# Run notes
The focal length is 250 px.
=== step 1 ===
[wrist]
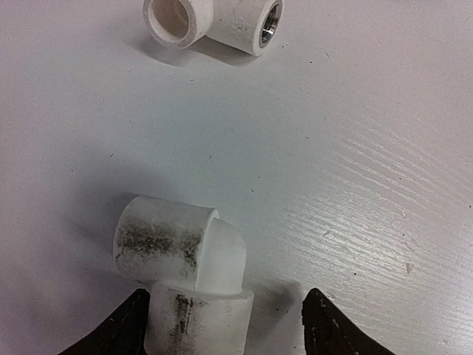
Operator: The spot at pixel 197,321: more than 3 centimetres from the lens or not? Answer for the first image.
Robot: Yes
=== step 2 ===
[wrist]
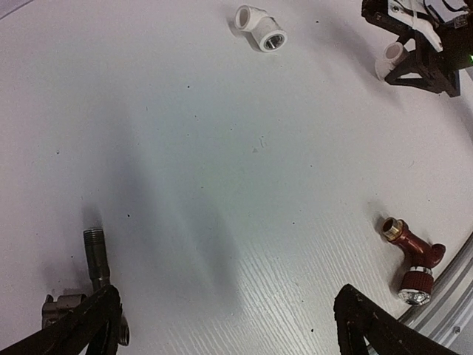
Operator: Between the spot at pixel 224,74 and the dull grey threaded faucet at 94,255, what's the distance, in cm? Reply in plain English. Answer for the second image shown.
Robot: Somewhere around 22.8 centimetres.
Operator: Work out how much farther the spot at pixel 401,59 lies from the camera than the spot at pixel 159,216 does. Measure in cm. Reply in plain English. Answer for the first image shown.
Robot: Approximately 4.4 centimetres.
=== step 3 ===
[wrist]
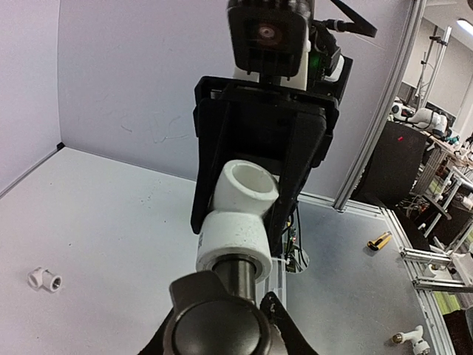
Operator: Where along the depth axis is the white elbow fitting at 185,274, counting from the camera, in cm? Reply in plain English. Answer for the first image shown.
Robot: Maybe 7.2 centimetres.
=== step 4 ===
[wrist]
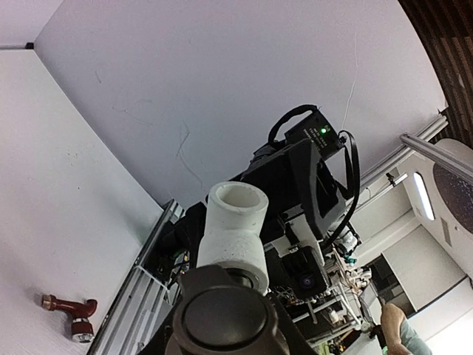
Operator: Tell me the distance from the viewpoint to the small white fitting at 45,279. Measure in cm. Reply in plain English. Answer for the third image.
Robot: I'd say 36.1 centimetres.
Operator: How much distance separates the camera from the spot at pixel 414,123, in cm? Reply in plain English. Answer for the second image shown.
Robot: Depth: 28.6 centimetres.
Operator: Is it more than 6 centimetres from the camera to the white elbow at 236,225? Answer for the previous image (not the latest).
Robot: Yes
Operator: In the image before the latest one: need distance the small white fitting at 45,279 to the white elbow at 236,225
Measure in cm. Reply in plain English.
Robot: It's about 46.8 centimetres.
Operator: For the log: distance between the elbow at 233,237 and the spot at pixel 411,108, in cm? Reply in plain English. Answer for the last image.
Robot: About 76.6 centimetres.
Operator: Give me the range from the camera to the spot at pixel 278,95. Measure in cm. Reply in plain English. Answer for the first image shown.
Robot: Approximately 12.0 centimetres.
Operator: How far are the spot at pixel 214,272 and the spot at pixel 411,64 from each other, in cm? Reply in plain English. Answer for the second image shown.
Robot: I get 31.5 centimetres.
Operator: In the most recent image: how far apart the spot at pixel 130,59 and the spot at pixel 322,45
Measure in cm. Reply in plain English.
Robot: ~53.0 centimetres
